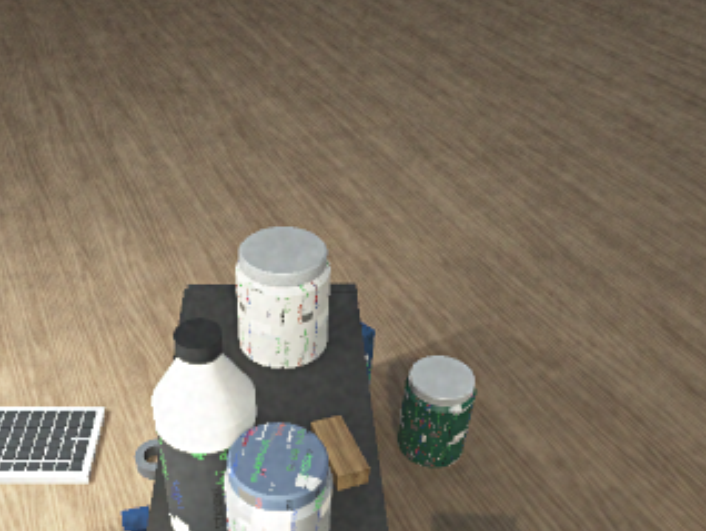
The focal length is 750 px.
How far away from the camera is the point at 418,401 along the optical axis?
3.093ft

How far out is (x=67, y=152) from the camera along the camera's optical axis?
169.5 cm

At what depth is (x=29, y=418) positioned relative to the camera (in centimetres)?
100.2

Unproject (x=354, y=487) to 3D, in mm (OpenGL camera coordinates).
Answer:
(1, -176, -585)

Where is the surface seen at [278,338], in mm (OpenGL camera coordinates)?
(-66, -66, -665)

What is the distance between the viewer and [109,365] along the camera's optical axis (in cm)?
112.2

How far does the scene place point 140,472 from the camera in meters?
0.946

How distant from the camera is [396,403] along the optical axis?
1.095m

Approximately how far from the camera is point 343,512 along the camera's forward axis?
0.564 meters

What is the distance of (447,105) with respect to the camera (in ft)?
6.455

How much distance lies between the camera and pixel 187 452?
0.468 meters

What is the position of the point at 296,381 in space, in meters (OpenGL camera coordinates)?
(-0.051, -0.106, -0.681)
